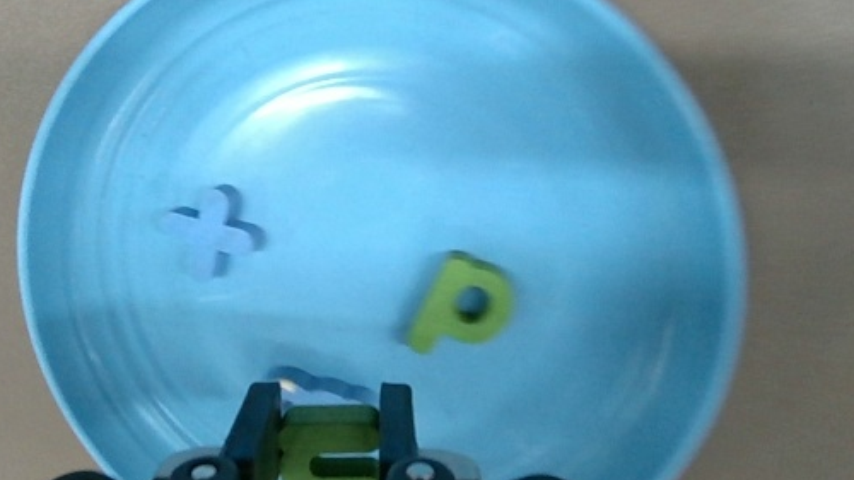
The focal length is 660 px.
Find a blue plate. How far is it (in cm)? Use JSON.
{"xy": [381, 36], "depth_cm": 18.6}
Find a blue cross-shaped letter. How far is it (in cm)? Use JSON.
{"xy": [216, 234], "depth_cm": 20.3}
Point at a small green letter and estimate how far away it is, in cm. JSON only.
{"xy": [330, 455], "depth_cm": 15.2}
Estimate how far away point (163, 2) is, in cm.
17.3
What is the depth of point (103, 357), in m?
0.211
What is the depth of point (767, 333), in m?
0.196
